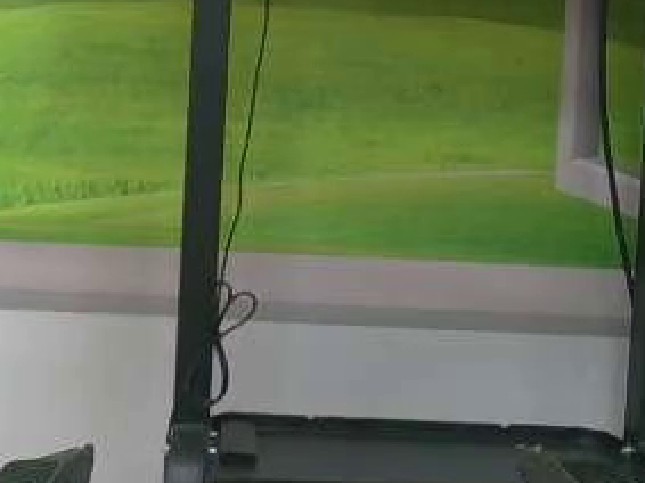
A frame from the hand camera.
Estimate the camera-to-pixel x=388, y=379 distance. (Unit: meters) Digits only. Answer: 1.128
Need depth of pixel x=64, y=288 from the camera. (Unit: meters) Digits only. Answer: 1.094
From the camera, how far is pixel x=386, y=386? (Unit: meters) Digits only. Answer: 1.128
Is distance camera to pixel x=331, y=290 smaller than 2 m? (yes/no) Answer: yes
